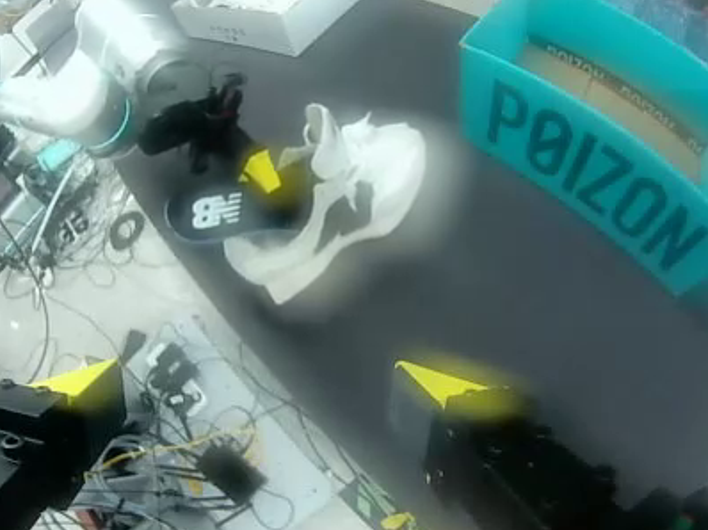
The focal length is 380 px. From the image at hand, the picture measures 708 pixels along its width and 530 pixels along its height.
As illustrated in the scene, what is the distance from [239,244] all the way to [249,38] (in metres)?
0.518

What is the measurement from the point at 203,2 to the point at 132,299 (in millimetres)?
1197

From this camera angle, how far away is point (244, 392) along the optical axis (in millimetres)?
1053

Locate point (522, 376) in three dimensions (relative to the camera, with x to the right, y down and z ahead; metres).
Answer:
(0.192, 0.123, 0.376)

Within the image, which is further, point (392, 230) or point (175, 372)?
point (175, 372)

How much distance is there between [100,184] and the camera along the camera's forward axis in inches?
65.58

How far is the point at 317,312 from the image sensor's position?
0.439 metres

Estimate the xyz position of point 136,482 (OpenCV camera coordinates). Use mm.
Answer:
(-599, 686, 853)

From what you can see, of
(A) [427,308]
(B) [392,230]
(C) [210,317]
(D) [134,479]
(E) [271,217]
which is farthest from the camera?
(C) [210,317]

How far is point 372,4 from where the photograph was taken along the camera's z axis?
0.668 metres

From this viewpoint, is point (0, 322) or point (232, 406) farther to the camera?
point (0, 322)

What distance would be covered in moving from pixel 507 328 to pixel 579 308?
98 millimetres

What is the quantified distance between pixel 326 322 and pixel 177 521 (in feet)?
2.614

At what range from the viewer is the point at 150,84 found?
1.046 ft

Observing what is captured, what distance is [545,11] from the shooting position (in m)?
0.466

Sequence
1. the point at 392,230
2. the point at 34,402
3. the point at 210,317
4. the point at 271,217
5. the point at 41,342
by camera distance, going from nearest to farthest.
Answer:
the point at 34,402
the point at 271,217
the point at 392,230
the point at 210,317
the point at 41,342

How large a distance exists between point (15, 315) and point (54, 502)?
2.234 meters

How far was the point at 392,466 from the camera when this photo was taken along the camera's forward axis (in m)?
0.361

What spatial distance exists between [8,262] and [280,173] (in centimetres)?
210.3

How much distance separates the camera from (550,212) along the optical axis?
1.440 ft

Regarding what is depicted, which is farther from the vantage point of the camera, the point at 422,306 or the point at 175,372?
the point at 175,372

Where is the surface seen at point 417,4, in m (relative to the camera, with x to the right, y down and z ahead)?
(0.167, -0.532, 0.647)

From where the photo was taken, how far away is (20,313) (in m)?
1.423
